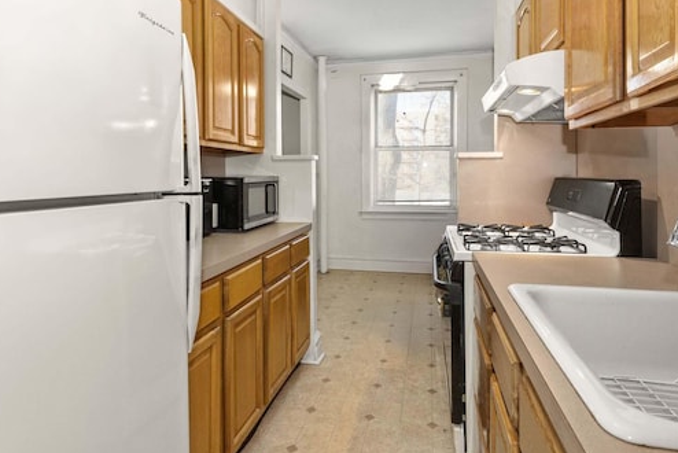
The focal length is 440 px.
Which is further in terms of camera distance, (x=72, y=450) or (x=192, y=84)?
(x=192, y=84)

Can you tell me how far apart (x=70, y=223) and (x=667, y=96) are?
3.92 ft

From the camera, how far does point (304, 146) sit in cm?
496

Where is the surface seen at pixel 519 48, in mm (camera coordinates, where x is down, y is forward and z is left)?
(-984, 2412, -996)

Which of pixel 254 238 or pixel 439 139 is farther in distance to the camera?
pixel 439 139

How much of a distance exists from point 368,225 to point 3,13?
4.67 m

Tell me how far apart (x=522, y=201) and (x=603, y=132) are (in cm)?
60

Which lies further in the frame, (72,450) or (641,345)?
(641,345)

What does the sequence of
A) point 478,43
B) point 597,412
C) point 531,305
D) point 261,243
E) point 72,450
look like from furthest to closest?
point 478,43 → point 261,243 → point 531,305 → point 72,450 → point 597,412

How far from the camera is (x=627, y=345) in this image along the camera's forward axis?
3.64ft

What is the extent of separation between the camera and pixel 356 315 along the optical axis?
12.3 feet

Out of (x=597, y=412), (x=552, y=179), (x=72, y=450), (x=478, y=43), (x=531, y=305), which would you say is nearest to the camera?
(x=597, y=412)

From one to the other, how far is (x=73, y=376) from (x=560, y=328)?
110cm

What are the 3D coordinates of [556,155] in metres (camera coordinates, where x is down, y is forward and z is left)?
(-0.40, 2.47, -1.21)

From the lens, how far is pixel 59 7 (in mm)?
755

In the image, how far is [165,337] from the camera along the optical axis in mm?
1109

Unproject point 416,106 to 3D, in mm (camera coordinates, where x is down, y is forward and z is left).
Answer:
(-1389, 5046, -891)

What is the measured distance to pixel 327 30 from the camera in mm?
4124

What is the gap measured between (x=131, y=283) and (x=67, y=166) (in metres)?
0.29

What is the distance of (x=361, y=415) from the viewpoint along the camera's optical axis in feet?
7.40

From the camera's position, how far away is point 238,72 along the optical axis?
7.96ft

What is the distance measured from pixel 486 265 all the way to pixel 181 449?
1086 mm

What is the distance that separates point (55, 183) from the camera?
2.52ft
